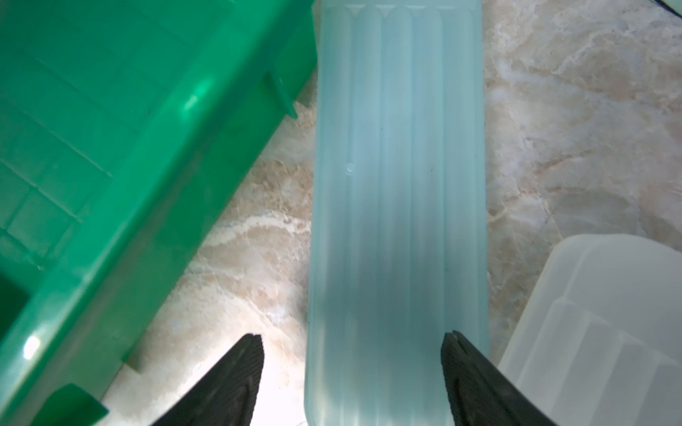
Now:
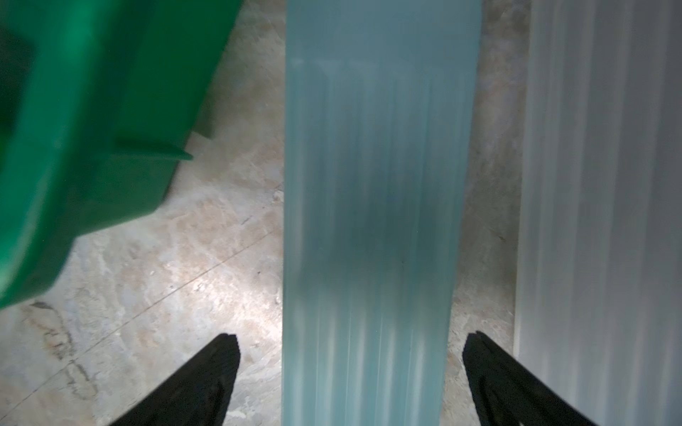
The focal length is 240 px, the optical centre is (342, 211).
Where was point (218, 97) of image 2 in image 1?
[158, 336]
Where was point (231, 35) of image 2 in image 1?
[179, 282]
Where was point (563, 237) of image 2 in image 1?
out of view
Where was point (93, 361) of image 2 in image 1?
out of view
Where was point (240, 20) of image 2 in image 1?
[189, 270]
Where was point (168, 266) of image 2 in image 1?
out of view
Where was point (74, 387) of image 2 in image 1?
out of view
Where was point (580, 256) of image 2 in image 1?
out of view
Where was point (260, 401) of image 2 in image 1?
out of view
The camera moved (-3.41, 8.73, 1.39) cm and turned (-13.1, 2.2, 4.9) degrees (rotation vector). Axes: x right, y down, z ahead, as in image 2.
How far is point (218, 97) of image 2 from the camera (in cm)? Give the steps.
Match in image 1: (158, 336)
Lens distortion: small, but non-square pixels can throw off triangulation
Estimated depth ≈ 11.2 cm
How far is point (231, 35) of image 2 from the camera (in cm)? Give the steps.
Match in image 1: (179, 282)
Lens distortion: small, but non-square pixels can throw off triangulation
Estimated depth ≈ 10.8 cm
